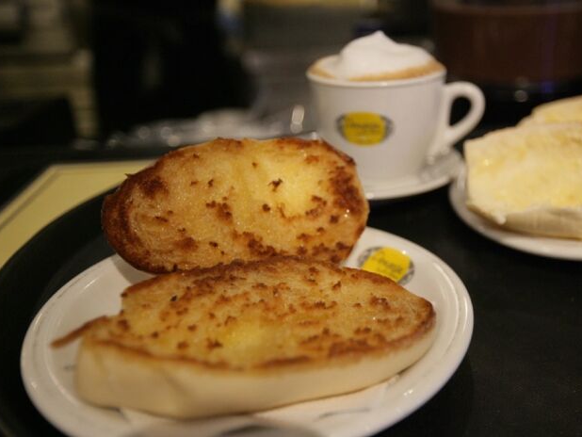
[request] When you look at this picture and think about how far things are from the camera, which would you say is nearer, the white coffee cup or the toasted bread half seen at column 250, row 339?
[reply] It looks like the toasted bread half is nearer.
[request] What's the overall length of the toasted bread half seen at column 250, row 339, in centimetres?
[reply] Around 13.6 centimetres long.
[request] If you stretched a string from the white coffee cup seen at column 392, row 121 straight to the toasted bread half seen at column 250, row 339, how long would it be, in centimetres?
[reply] They're about 21.6 centimetres apart.
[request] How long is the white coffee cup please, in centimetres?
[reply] About 10.2 centimetres, I think.
